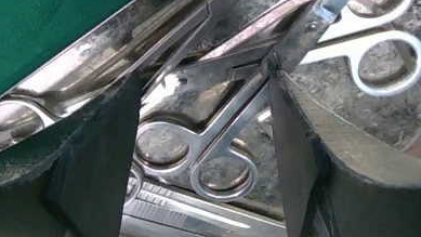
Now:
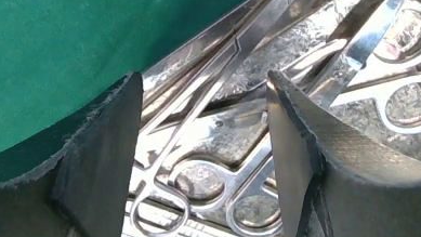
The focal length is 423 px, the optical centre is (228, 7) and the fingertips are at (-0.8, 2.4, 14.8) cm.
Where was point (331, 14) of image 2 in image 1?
out of view
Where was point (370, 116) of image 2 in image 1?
[341, 70]
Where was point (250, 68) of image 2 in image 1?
[216, 21]
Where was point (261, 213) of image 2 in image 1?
[227, 175]
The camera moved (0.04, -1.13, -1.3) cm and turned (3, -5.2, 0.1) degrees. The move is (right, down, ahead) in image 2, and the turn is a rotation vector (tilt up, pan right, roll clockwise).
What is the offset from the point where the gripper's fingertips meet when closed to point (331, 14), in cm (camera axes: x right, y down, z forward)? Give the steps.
Match in image 1: out of view, so can't triangulate
Estimated depth ≈ 15.1 cm
Right of the camera = (x - centre x) * depth / focal length = (331 - 228) * 15.1 / 423 = 3.7 cm
Down from the camera = (y - centre y) * depth / focal length = (14 - 7) * 15.1 / 423 = 0.2 cm
From the fingertips = (right, down, depth) - fingertips = (3.7, 0.2, 15.1) - (-0.8, 2.4, 14.8) = (4.5, -2.2, 0.3) cm
Between the fingers? no
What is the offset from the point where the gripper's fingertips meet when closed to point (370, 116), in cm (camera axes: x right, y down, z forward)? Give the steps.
Match in image 1: (341, 70)
Lens distortion: small
Without the rotation = (341, 70) rotated by (-3, 5.2, -0.1) degrees = (385, 95)
Disparity in y = 95 - 116 = -21 px
Pixels from centre = 95 - 7 = 88 px
Depth = (focal length * move down - pixels from centre * move ahead) / disparity = (423 * (-1.13) - 88 * (-1.3)) / (-21) = (-477.99 - (-114.4)) / (-21) = -363.59 / (-21) = 17.3 cm
Right of the camera = (x - centre x) * depth / focal length = (370 - 228) * 17.3 / 423 = 5.8 cm
Down from the camera = (y - centre y) * depth / focal length = (116 - 7) * 17.3 / 423 = 4.5 cm
From the fingertips = (right, down, depth) - fingertips = (5.8, 4.5, 17.3) - (-0.8, 2.4, 14.8) = (6.6, 2.1, 2.5) cm
Between the fingers? no
